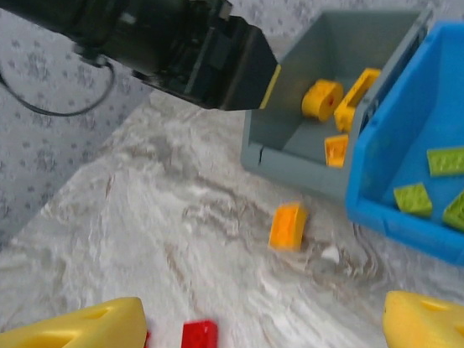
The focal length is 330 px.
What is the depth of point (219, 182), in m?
0.490
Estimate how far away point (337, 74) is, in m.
0.522
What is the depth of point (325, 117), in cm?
48.2
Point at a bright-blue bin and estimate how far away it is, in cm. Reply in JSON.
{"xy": [458, 95], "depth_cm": 40.8}
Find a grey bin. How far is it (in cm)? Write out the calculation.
Pixel: (346, 42)
Edge pixels: (282, 183), (367, 10)
Size in the image = √((367 − 282)² + (183 − 10)²) = 193 px
Physical size ≈ 25.6 cm
Distance from the camera = focal length × physical size ÷ size in the image = 330 × 25.6 ÷ 193 = 43.8 cm
